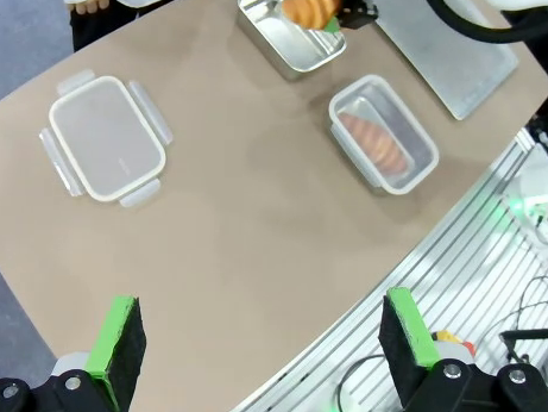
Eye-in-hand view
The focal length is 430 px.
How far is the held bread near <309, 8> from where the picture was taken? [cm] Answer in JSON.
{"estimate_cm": 55.3}
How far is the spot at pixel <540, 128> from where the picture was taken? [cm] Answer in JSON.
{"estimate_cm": 186.8}
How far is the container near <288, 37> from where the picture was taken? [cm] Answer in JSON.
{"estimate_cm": 73.2}
